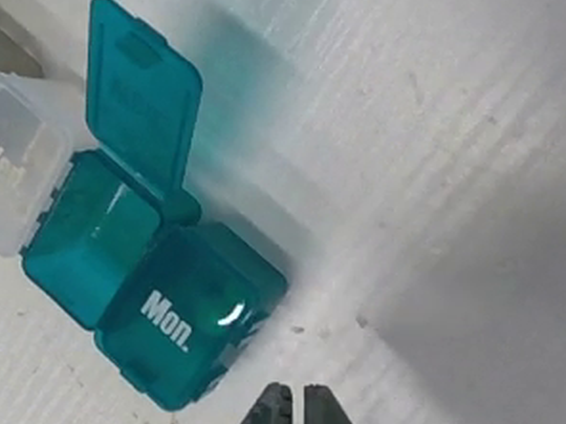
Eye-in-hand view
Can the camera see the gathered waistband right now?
No

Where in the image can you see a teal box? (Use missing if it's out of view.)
<192, 312>

